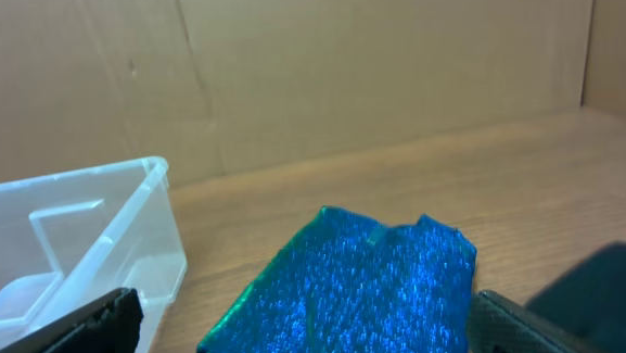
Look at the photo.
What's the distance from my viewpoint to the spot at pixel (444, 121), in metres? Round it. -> 0.66 m
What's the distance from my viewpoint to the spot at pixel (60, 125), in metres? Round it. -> 0.58 m
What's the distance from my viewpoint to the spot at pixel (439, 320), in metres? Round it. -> 0.27 m
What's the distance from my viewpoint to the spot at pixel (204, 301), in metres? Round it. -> 0.38 m
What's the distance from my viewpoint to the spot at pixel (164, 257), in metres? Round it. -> 0.38 m
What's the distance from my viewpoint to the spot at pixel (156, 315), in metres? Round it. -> 0.35 m
